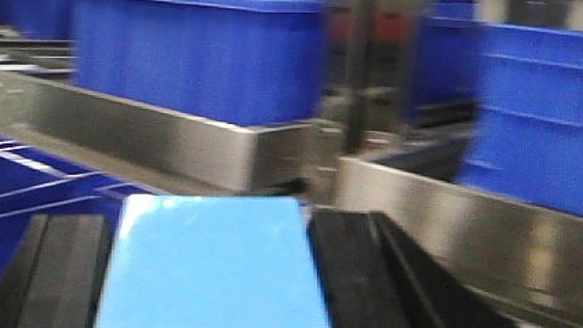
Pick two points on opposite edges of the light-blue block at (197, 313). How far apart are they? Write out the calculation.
Actual size ≈ 3.0 cm
Edges: (98, 313), (327, 313)
Size in pixels = 327 - 98 = 229 px
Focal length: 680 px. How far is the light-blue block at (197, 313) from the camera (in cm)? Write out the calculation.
Distance = focal length · actual size / size in pixels = 680 · 3.0 / 229 = 8.9 cm
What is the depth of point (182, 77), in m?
0.88
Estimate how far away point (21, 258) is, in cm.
10.6
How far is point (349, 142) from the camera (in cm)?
73.2
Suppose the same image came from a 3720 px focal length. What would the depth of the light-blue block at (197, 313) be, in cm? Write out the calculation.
Distance = focal length · actual size / size in pixels = 3720 · 3.0 / 229 = 48.7 cm
